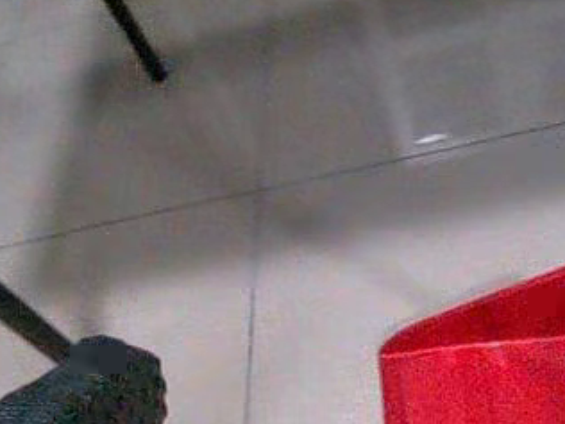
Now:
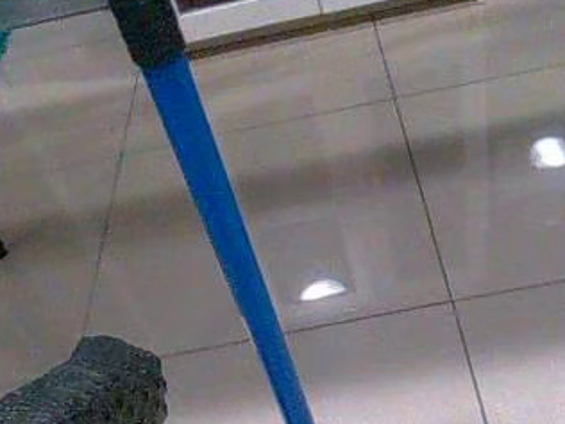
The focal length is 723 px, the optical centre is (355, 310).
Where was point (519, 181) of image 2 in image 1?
out of view
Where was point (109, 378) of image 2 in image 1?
on the gripper
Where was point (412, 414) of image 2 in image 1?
out of view
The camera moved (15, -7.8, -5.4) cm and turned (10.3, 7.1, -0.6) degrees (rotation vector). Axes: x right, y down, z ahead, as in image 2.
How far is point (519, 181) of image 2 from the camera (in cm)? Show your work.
Same point in image 1: out of view, so can't triangulate
Estimated depth ≈ 113.6 cm
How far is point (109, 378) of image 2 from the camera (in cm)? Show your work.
Same point in image 1: it moves with the camera, so can't triangulate
Estimated depth ≈ 8.5 cm
